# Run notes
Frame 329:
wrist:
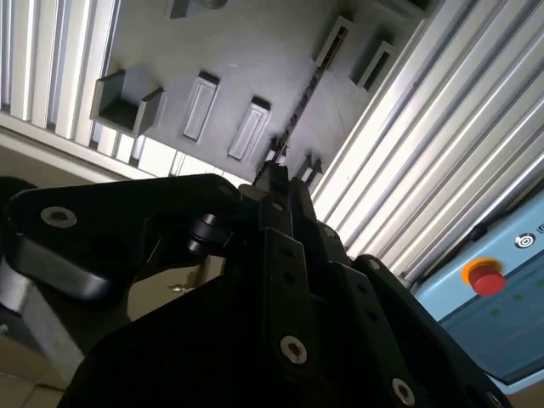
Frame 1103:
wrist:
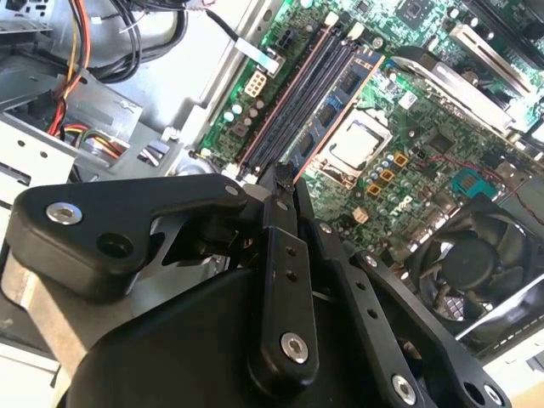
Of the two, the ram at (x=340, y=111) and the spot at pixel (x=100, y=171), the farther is the ram at (x=340, y=111).
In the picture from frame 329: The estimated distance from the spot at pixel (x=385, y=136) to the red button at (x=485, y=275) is 16.2 centimetres.
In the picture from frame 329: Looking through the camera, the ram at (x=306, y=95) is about 27.6 centimetres away.
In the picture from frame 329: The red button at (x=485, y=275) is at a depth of 31.3 centimetres.
